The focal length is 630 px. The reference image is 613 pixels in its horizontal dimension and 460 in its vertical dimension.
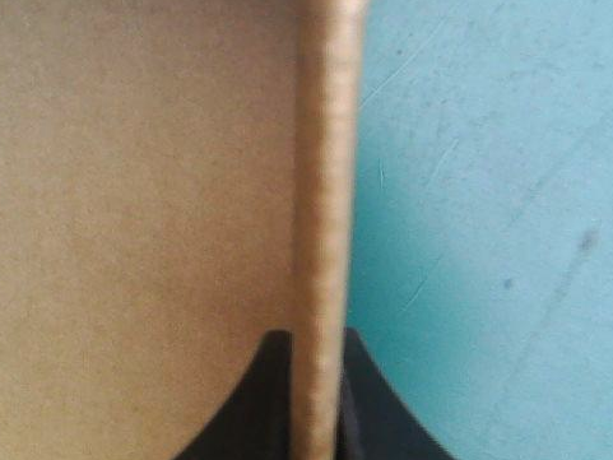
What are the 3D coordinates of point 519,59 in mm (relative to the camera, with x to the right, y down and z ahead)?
(96, -77, 283)

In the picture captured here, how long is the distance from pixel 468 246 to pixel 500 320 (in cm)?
3.6

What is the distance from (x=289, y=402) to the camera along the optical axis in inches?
3.63

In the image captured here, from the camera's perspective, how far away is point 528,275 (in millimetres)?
283

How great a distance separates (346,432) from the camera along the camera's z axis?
85 millimetres

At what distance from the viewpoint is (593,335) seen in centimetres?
28.0

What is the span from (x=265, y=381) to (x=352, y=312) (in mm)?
199

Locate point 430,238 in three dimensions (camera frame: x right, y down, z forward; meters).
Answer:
(0.057, 0.004, 0.290)

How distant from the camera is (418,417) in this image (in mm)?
290

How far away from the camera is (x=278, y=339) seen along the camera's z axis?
0.11m

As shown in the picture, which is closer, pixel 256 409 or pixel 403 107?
pixel 256 409

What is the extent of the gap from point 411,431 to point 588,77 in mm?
242

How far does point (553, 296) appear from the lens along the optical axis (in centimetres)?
28.2

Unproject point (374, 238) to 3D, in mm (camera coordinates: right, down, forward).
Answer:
(31, 4, 293)

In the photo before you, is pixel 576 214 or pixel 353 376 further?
pixel 576 214

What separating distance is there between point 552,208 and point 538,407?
3.47 inches

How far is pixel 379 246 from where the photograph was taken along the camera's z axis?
0.29 m

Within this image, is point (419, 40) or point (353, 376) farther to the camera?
point (419, 40)

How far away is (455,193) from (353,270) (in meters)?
0.06

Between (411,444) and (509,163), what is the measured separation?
225 mm

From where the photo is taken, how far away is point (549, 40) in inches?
11.07
